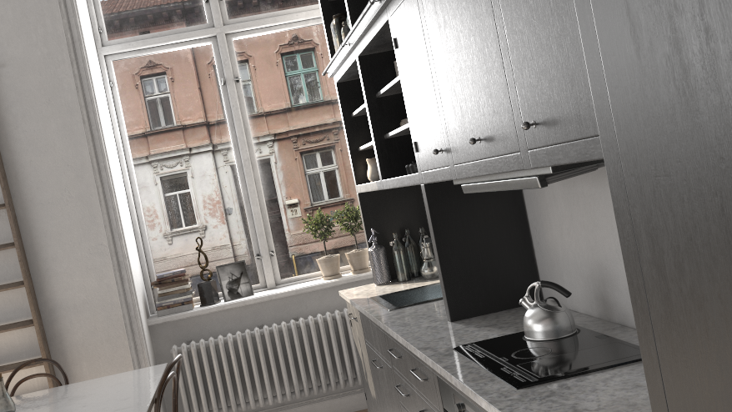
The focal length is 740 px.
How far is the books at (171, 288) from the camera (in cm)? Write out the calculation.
Edges: (156, 290), (191, 284)
Real span: about 24.7 cm
Span in the image = sqrt((191 - 156)^2 + (290 - 284)^2) = 36 px
Distance = focal length * real span / span in the image = 740 * 24.7 / 36 = 507.7 cm
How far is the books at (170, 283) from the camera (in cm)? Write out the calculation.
Edges: (152, 285), (189, 281)
Real span: about 26.6 cm
Span in the image = sqrt((189 - 152)^2 + (285 - 281)^2) = 37 px
Distance = focal length * real span / span in the image = 740 * 26.6 / 37 = 532.0 cm
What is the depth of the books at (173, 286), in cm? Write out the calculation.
Edges: (156, 288), (190, 283)
Real span: about 24.9 cm
Span in the image = sqrt((190 - 156)^2 + (288 - 283)^2) = 34 px
Distance = focal length * real span / span in the image = 740 * 24.9 / 34 = 541.9 cm
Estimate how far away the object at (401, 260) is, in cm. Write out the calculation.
Edges: (394, 233), (404, 282)
Real span: about 30.4 cm
Span in the image = sqrt((404 - 394)^2 + (282 - 233)^2) = 50 px
Distance = focal length * real span / span in the image = 740 * 30.4 / 50 = 449.9 cm
